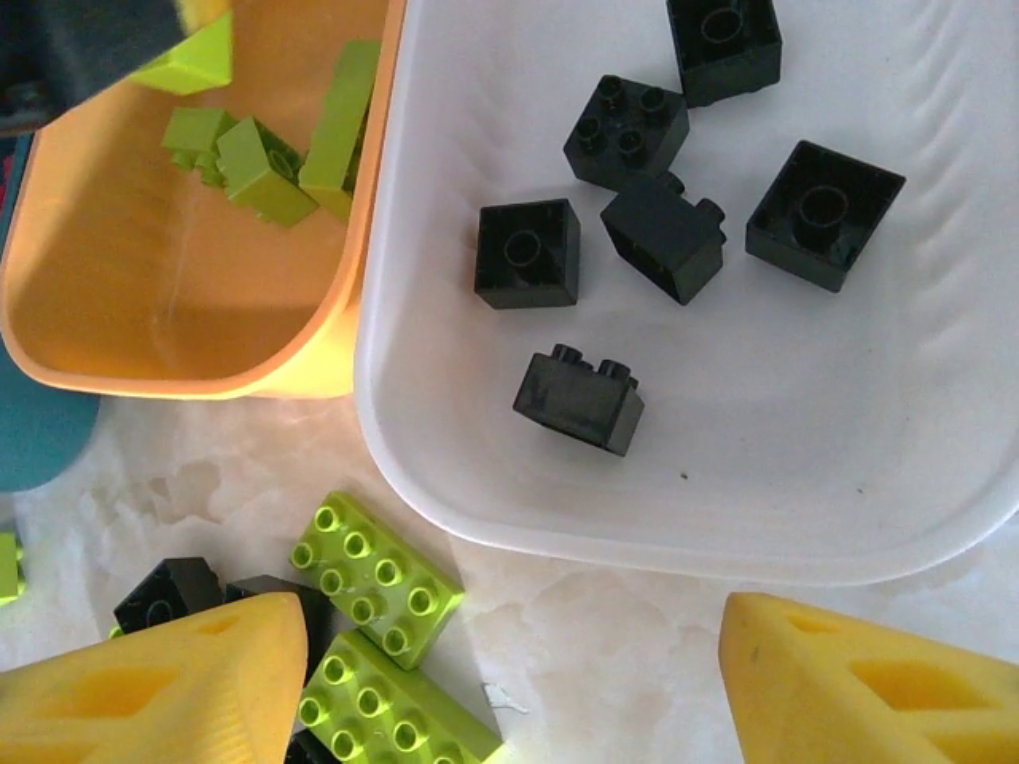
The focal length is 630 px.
Q: Scrolling through this picture from its upper end, which of the lime-green studded lego at (402, 600) or the green lego at (330, 167) do you come across first?
A) the green lego
B) the lime-green studded lego
A: A) the green lego
Q: Suppose the image is a map with north at the bottom. Is the lime-green studded lego at (402, 600) north of the green lego at (330, 167)?
A) no
B) yes
A: B) yes
